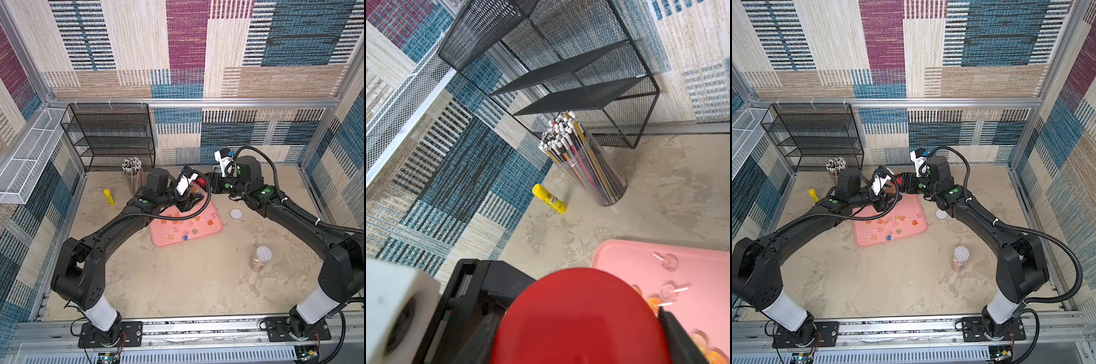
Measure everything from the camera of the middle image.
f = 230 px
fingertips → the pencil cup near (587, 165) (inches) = 13
